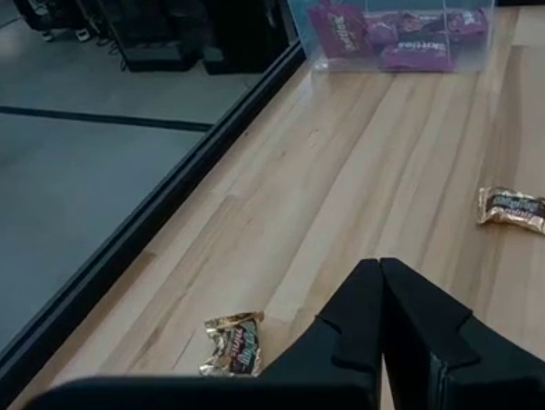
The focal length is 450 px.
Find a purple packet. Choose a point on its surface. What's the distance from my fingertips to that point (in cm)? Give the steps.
Where the fingertips would meet: pixel (374, 280), depth: about 11.0 cm
Purple packet: pixel (415, 54), depth: about 49.4 cm
Ahead = object depth - fingertip depth = 49.4 - 11.0 = 38.4 cm
Right of the fingertips: about 8.1 cm
Down from the fingertips: about -18.1 cm
Straight-line distance = sqrt(ahead^2 + right^2 + down^2) = sqrt(38.4^2 + 8.1^2 + (-18.1)^2) = 43.2 cm
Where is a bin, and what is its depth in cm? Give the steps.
Location: (390, 4)
Edges: (291, 10), (493, 10)
Apparent size = 493 - 291 = 202 px
Real size: about 21.6 cm
Distance = focal length * real size / apparent size = 450 * 21.6 / 202 = 48.1 cm
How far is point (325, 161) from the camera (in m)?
0.416
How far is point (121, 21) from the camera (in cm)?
274.5
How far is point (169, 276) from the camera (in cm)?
34.5
